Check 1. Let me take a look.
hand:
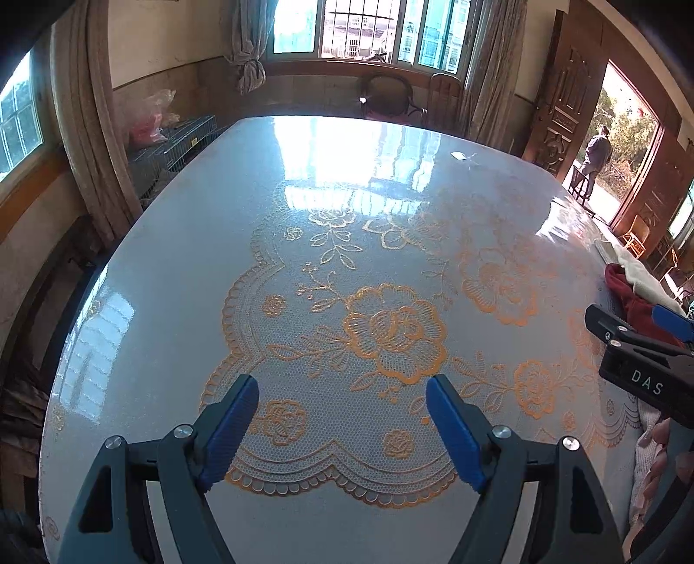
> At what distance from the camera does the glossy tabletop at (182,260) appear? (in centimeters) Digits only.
28.8
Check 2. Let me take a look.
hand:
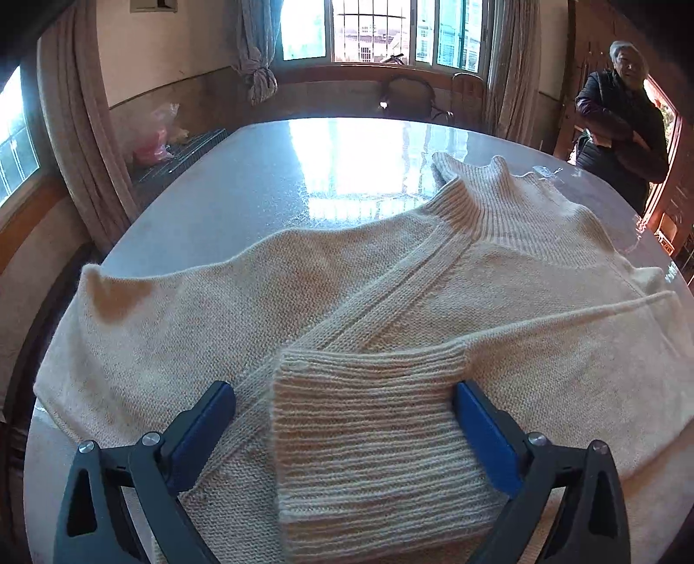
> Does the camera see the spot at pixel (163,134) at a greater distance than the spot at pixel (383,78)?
no
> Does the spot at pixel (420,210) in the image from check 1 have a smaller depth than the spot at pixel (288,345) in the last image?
no
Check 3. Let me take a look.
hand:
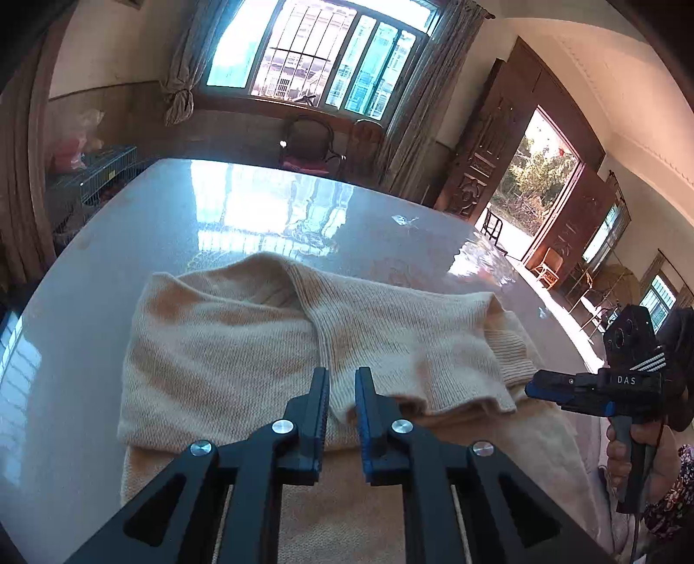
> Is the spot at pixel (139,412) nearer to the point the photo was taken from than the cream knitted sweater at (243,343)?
yes
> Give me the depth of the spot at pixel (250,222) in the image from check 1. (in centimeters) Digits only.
33.6
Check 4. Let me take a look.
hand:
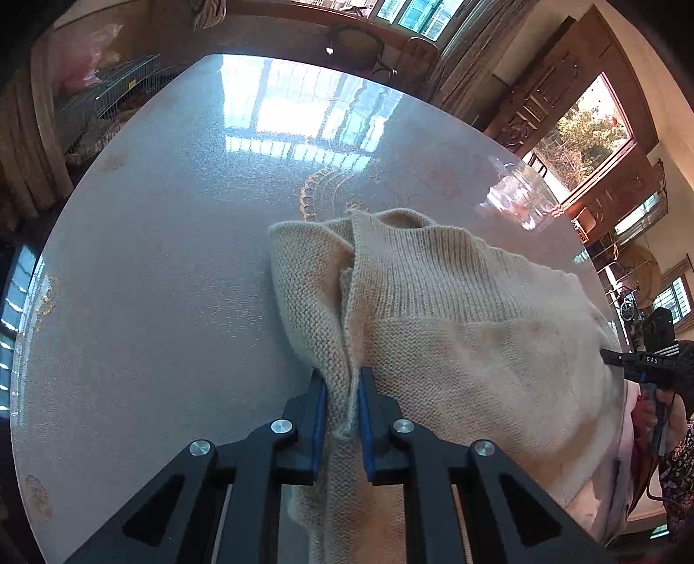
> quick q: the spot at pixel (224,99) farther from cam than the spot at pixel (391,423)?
yes
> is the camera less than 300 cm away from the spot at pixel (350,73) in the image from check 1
yes
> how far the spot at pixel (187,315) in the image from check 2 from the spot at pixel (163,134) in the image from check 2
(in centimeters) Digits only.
174.4
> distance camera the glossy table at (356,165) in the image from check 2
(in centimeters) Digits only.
30.0
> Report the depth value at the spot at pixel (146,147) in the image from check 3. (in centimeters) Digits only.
162.4
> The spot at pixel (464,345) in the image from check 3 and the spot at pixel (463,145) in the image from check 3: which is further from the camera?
spot at pixel (463,145) in the image from check 3
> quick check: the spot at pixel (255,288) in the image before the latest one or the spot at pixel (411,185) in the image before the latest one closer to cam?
spot at pixel (255,288) in the image before the latest one
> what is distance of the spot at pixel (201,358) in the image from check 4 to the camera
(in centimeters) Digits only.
14.4
